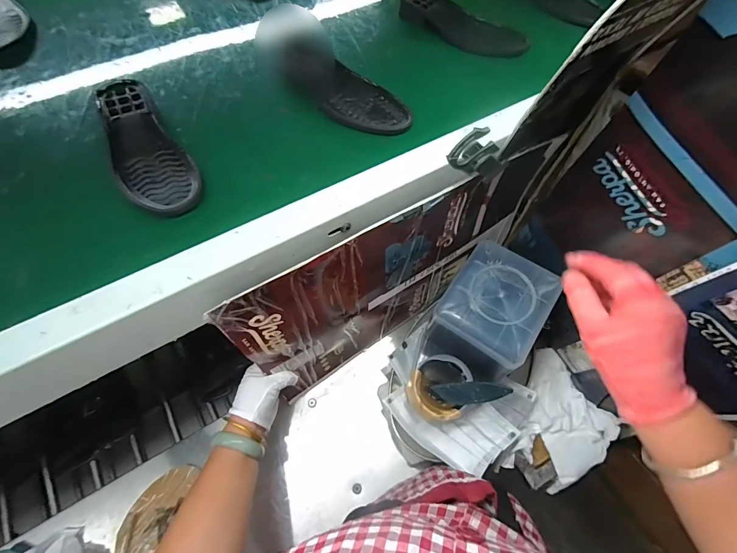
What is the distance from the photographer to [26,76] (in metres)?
0.50

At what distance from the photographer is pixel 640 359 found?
274 mm

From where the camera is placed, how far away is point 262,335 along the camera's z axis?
0.41 metres

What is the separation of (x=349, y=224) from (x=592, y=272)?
0.785ft

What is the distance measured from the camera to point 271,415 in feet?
1.64

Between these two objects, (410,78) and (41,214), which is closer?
(41,214)

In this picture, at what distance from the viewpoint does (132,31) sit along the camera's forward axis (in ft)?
1.76

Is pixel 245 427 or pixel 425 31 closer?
pixel 245 427

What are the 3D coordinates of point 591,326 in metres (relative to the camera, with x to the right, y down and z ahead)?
(0.186, 0.042, 0.298)

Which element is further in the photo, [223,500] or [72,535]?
[72,535]

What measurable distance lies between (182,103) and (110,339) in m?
0.31

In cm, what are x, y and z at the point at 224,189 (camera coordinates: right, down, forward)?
(-16.1, -9.7, 39.9)

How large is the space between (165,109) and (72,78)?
608mm

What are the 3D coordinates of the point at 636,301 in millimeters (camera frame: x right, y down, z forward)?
(210, 19, 281)

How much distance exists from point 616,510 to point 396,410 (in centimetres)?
93.4

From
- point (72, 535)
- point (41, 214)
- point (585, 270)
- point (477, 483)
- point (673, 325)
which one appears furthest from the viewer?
point (72, 535)

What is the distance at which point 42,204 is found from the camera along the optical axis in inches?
15.89

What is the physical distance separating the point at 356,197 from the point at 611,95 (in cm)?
29.6

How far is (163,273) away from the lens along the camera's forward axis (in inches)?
12.93

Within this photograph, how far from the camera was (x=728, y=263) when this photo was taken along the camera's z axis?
1.044 feet

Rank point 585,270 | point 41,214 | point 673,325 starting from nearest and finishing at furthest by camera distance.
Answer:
point 673,325, point 585,270, point 41,214

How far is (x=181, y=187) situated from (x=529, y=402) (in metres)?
0.57

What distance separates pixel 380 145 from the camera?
0.45 meters
